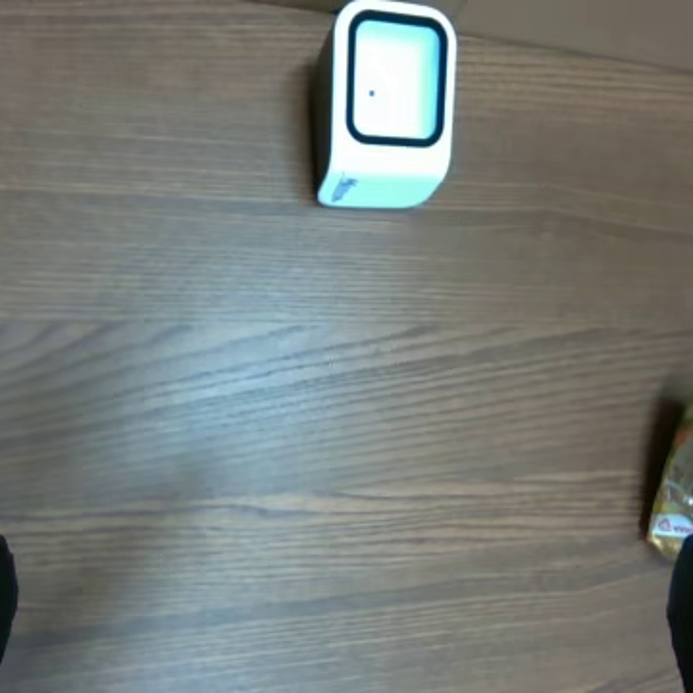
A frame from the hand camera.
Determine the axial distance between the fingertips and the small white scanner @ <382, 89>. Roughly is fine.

Roughly 0.38 metres.

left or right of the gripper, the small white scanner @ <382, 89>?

Right!

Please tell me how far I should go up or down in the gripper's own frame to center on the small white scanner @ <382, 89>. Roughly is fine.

Up: 0.04 metres.

